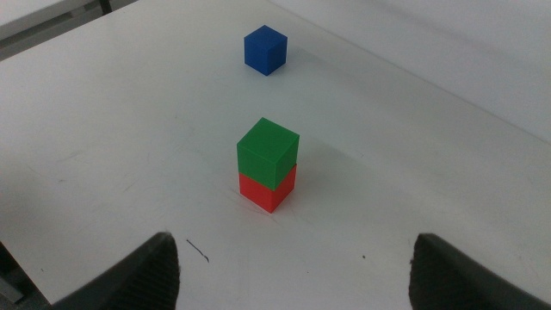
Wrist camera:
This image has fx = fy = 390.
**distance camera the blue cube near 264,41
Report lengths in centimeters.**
Depth: 62.0 cm.

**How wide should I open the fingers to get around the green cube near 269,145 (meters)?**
0.066 m

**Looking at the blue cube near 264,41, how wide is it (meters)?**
My estimate is 0.078 m.

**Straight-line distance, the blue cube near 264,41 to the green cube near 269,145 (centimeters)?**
Best guess: 26.8 cm.

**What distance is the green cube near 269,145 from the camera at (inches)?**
It's about 16.3 in away.

